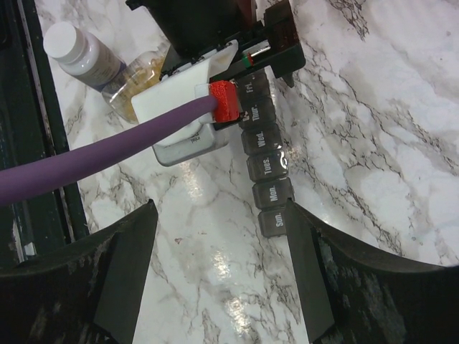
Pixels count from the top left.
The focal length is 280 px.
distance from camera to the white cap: 27.4 centimeters
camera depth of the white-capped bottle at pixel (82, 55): 28.4 centimeters
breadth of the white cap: 4.1 centimeters
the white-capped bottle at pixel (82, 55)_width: 4.9 centimeters
